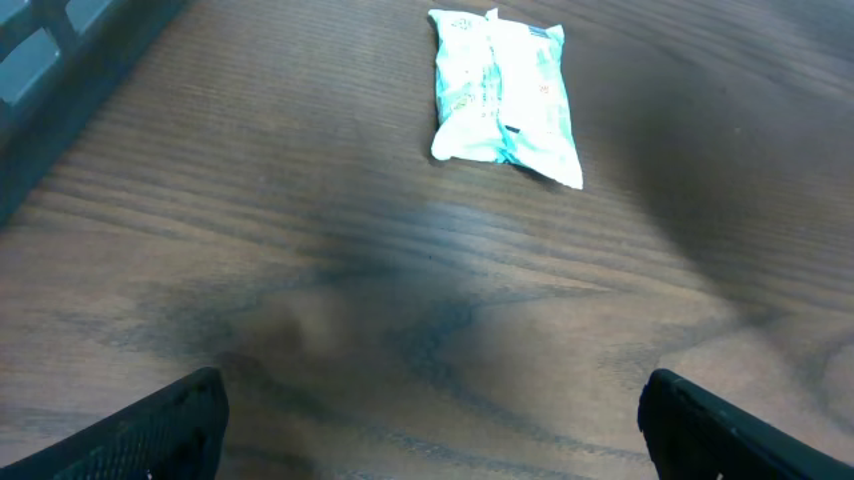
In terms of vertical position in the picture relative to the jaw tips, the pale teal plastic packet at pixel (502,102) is further up.
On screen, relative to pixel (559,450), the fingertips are higher.
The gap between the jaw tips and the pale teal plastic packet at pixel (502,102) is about 18.3 centimeters.
